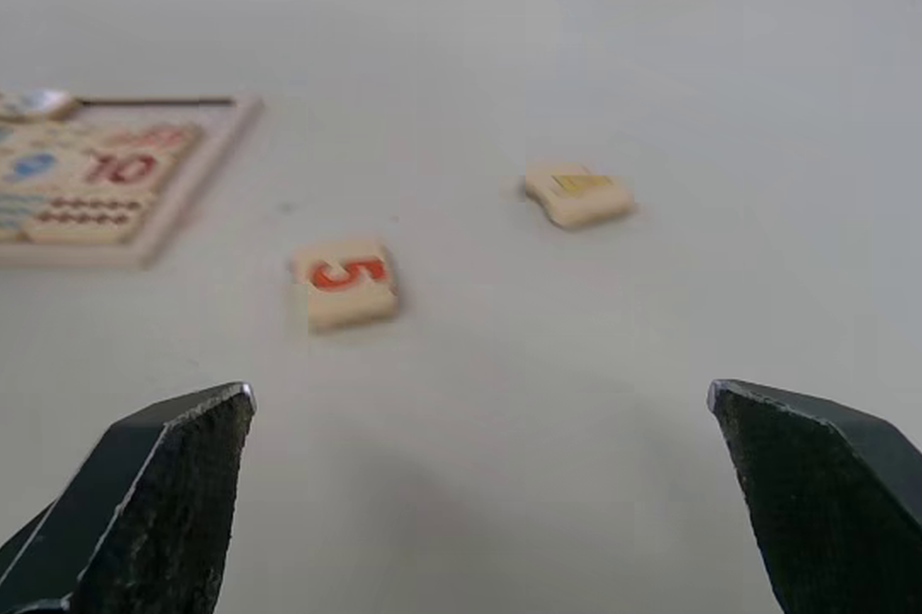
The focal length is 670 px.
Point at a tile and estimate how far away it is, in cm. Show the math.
Position in the image: (346, 276)
Opposite edges: (305, 290), (392, 274)
Span in pixels = √((392 - 305)² + (290 - 274)²) = 88 px
True span ≈ 2.4 cm
Depth = focal length × true span / span in pixels = 670 × 2.4 / 88 = 18.3 cm
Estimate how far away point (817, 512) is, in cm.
7.5
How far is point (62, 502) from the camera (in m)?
0.063
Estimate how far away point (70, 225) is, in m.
0.213
